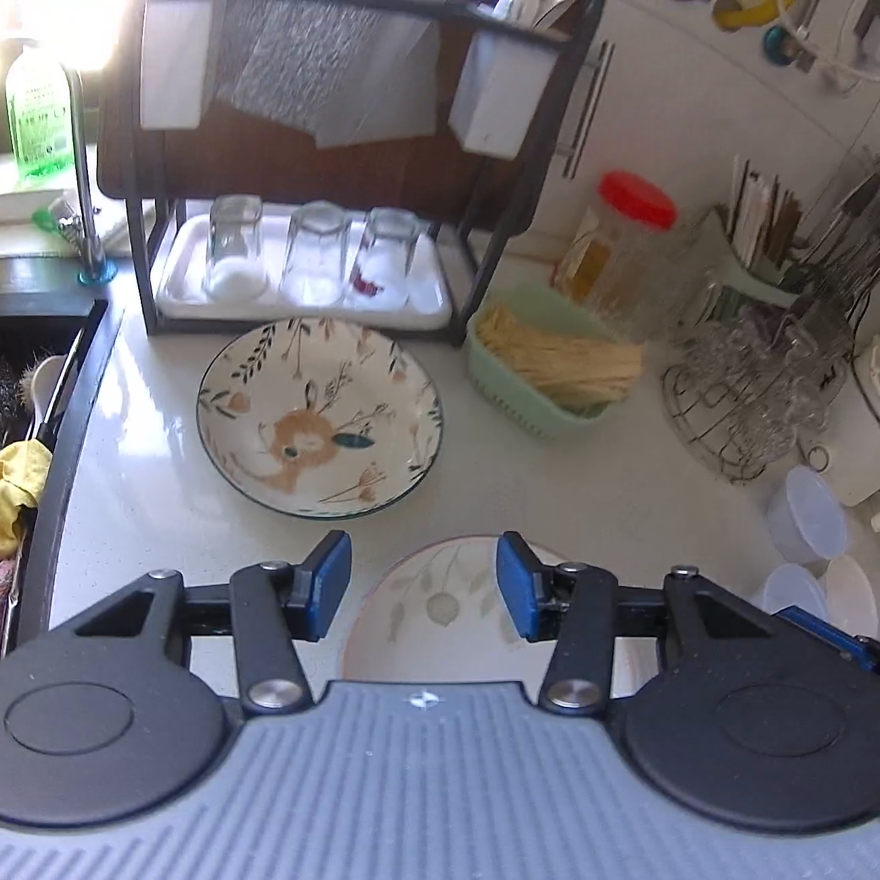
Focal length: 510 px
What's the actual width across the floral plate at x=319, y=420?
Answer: 0.18 meters
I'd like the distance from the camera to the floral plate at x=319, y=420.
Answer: 0.39 meters
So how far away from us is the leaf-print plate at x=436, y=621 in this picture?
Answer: 0.31 meters
